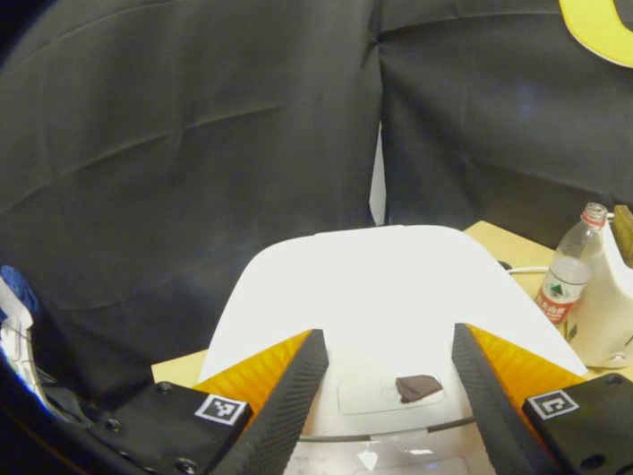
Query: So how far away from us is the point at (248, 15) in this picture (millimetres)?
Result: 366 millimetres
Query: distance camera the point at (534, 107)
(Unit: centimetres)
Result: 29.0 centimetres
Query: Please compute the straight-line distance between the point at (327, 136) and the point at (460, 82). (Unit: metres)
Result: 0.281 metres
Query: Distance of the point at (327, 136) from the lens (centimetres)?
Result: 53.3 centimetres
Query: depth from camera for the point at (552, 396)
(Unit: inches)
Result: 2.1 inches
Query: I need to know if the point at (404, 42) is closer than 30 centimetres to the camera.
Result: nope
